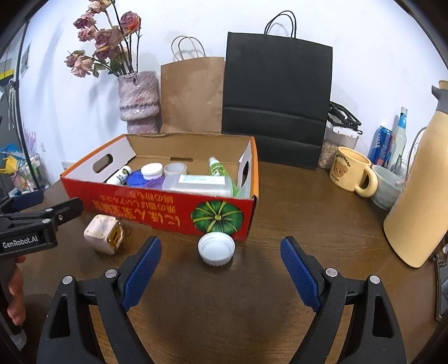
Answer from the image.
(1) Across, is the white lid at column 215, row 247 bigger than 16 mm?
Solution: yes
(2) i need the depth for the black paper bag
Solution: roughly 310 mm
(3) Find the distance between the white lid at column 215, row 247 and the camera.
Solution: roughly 183 mm
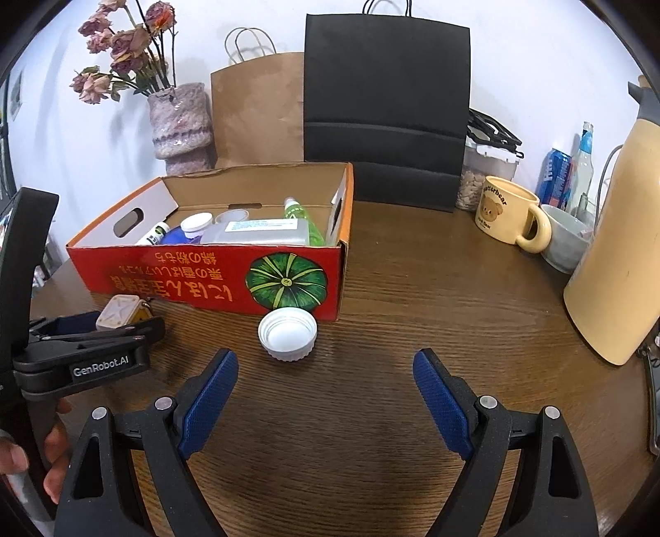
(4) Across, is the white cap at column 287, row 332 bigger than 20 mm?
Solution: yes
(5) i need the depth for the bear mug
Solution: roughly 274 mm
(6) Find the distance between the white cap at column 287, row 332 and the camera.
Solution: roughly 169 mm
